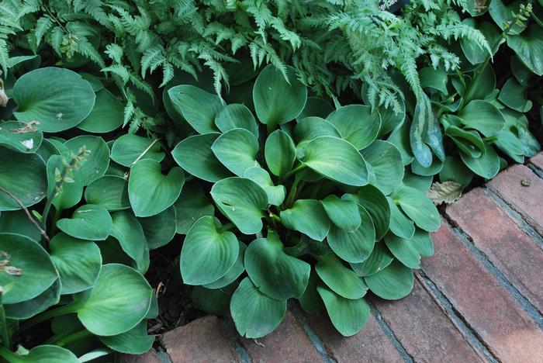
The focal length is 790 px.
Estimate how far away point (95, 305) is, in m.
0.91
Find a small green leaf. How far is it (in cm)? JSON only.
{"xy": [207, 252], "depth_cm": 94.6}
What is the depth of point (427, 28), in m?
1.11
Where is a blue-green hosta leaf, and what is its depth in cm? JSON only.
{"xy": [54, 100], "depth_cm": 98.7}
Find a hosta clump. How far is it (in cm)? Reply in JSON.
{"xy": [296, 206], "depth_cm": 100.2}
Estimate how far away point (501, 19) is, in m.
1.20
